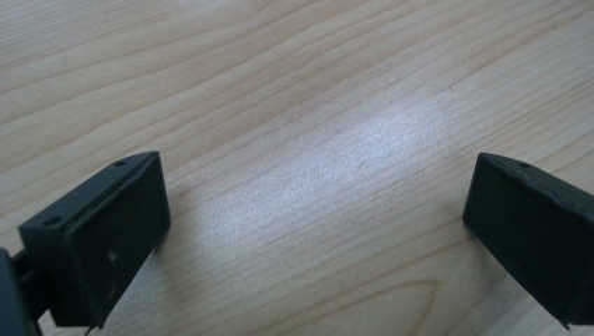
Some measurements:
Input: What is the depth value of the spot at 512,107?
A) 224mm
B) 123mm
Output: B
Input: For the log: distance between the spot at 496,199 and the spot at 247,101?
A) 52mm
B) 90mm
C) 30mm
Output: B
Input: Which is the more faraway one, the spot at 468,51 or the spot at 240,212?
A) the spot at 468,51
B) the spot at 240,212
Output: A
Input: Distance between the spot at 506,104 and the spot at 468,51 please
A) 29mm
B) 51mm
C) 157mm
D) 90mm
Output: A
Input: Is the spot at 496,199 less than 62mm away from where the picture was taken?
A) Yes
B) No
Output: B
